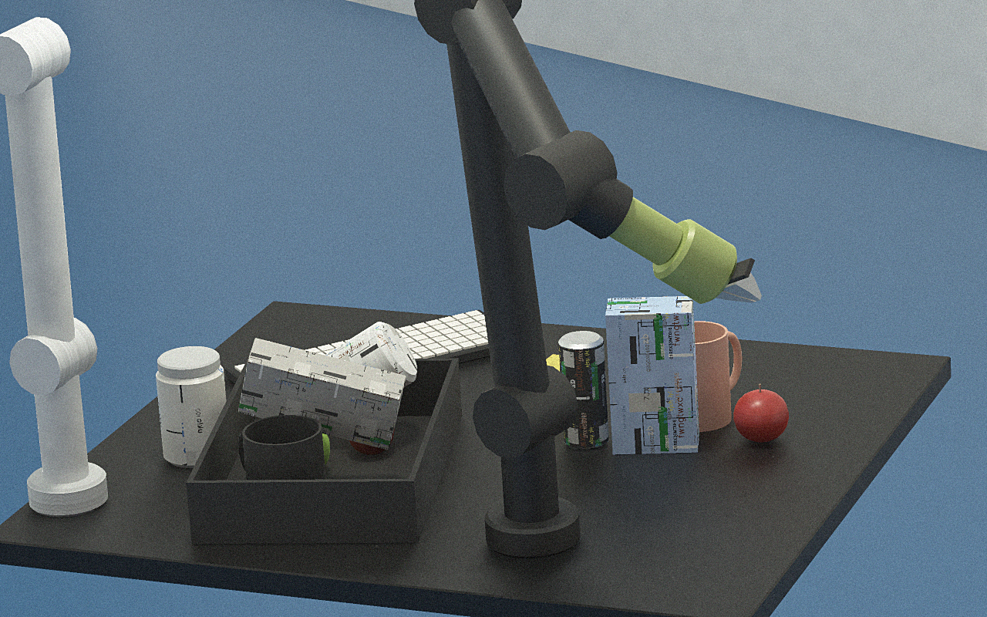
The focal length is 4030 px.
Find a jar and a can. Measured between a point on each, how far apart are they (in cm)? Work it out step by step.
Jar: pixel (188, 401), depth ≈ 475.0 cm
Can: pixel (587, 387), depth ≈ 473.2 cm
Offset across the image ≈ 47.0 cm
Depth offset = 475.0 - 473.2 = 1.8 cm
Distance = √(offset across the image² + depth offset²) = √(47.0² + 1.8²) = 47.0 cm
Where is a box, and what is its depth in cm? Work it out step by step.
Location: (652, 375)
Edge pixels: (648, 297), (655, 452)
Apparent span = √((655 - 648)² + (452 - 297)²) = 155 px
True span ≈ 18.5 cm
Distance = focal length × true span / apparent span = 4030 × 18.5 / 155 = 481.0 cm
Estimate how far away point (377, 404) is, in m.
4.623
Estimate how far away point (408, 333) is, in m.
5.121
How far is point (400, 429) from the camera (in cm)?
485.2
